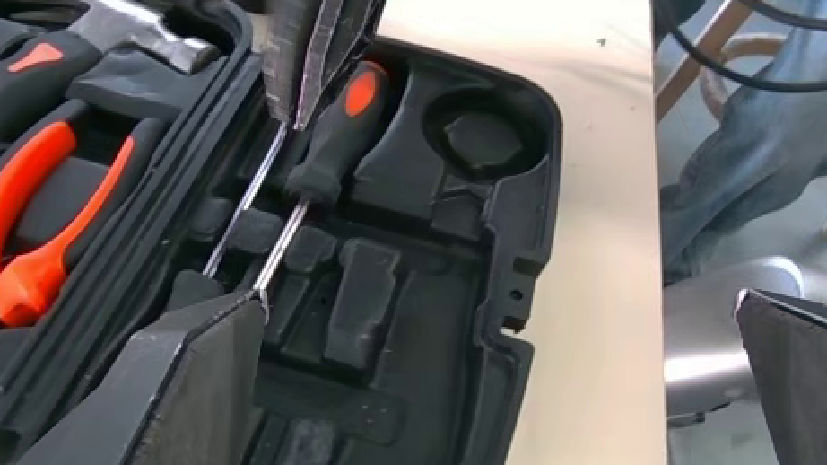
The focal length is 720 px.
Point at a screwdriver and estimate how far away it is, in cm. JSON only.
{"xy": [348, 131], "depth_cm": 27.9}
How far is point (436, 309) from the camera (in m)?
0.262
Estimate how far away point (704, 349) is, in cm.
42.7
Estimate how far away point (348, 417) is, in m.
0.231
